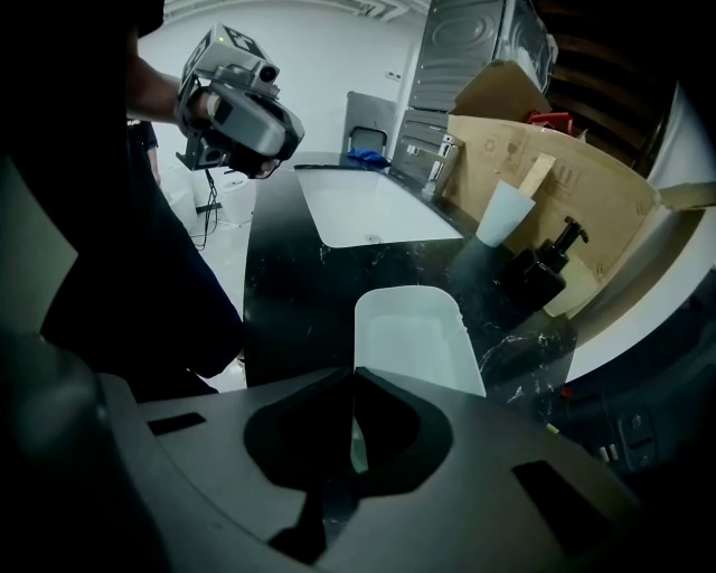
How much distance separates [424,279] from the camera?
0.190 meters

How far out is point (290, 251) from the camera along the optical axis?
0.604 feet

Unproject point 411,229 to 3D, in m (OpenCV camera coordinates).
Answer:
(0.093, -0.096, 0.280)

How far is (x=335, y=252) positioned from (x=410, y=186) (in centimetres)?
41.3

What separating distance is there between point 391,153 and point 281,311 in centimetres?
249.4

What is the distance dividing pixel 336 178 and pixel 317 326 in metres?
0.432

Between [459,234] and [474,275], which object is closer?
[474,275]

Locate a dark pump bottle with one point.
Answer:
(543, 269)

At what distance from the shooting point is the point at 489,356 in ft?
0.443

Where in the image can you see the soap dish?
[416, 335]

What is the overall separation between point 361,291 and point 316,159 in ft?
1.951

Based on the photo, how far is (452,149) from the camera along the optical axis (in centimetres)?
32.6

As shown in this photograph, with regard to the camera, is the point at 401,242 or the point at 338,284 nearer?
the point at 338,284

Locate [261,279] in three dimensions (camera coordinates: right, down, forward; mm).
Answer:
(-95, -5, 153)

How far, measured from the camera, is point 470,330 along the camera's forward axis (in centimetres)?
15.2

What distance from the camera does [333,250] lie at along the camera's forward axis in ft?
0.645

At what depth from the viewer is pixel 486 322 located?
0.162m

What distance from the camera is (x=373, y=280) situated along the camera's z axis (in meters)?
0.175

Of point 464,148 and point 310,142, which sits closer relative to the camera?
point 464,148
